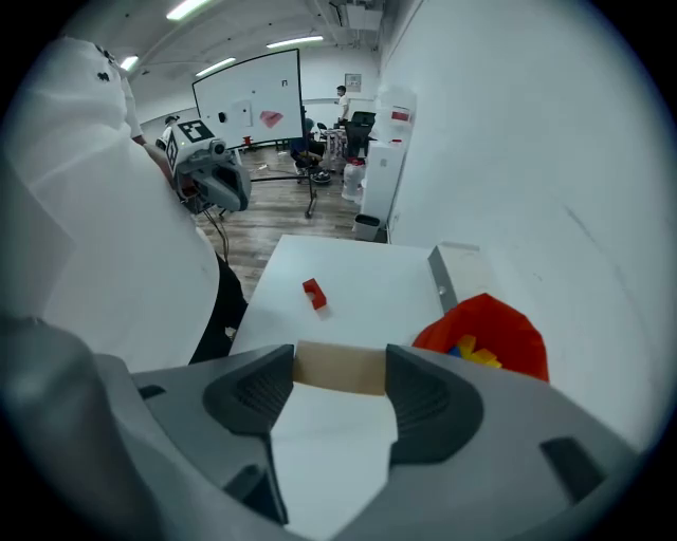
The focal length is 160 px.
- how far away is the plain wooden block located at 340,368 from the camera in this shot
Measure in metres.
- 0.087 m
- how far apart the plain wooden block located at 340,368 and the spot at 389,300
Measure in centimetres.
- 29.3 cm
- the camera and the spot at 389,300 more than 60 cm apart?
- no
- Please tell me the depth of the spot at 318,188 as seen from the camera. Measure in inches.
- 89.9 in
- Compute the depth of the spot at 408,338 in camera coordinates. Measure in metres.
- 0.299 m
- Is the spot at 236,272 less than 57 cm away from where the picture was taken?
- no
